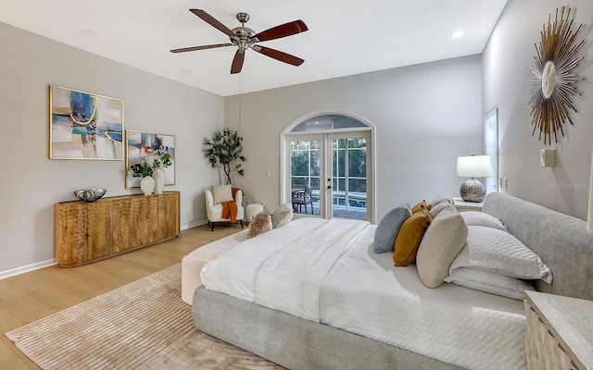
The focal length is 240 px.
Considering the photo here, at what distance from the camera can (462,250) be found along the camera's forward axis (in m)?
1.39

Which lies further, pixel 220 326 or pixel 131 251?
pixel 131 251

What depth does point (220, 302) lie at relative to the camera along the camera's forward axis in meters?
1.72

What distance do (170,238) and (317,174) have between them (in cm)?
310

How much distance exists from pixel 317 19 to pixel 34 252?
15.2 feet

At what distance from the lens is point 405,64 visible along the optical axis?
4.18m

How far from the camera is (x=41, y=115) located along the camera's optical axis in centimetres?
320

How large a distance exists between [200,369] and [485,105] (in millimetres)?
4623

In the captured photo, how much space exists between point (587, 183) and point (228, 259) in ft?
7.08

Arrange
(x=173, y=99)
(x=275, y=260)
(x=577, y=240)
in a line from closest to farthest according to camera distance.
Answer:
(x=577, y=240) < (x=275, y=260) < (x=173, y=99)

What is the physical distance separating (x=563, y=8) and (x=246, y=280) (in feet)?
8.56

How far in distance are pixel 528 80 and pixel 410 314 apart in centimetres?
214

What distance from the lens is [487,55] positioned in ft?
11.1

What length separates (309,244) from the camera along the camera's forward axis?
203cm

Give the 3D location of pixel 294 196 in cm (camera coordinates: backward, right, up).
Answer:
(-559, -5, -27)

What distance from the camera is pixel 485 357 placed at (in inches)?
42.9

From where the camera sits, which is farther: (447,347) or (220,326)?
(220,326)

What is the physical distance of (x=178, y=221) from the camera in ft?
15.0

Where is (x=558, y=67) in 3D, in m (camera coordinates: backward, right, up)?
(-1.52, 1.63, 0.74)

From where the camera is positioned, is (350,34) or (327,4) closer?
(327,4)

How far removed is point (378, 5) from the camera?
263cm

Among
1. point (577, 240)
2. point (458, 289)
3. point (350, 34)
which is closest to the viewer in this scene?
point (577, 240)

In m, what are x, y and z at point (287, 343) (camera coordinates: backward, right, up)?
(-1.50, -0.05, -0.98)
